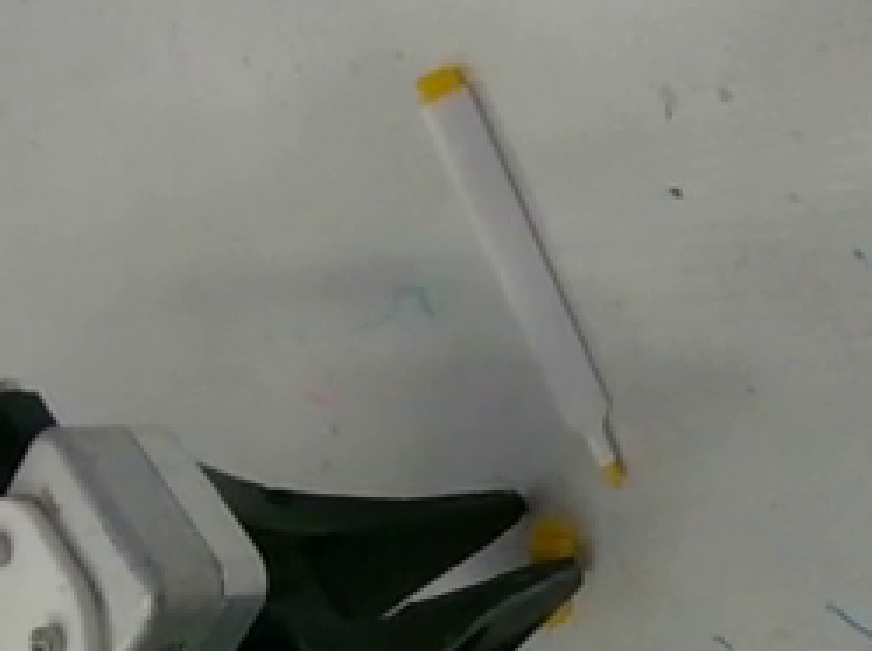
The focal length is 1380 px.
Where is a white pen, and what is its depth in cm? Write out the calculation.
Pixel: (453, 113)
Opposite edges: (433, 71), (621, 481)
Size in pixels = √((621 - 433)² + (481 - 71)²) = 451 px
Real size ≈ 11.3 cm
Distance = focal length × real size / size in pixels = 1380 × 11.3 / 451 = 34.6 cm
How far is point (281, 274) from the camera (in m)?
0.41
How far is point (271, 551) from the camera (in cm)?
31.1
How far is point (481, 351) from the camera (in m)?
0.37
